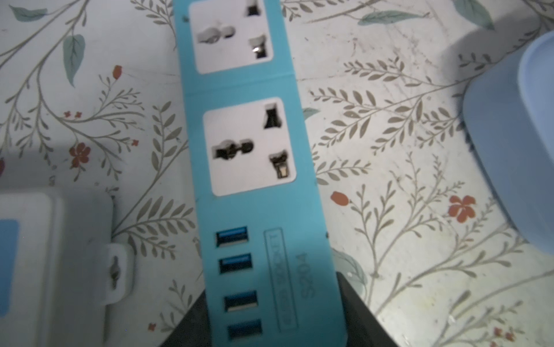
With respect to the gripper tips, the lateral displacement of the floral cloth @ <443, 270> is 8.5 cm to the right.
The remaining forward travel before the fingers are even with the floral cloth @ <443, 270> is 0.5 cm.
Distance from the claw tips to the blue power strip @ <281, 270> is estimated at 3.6 cm.
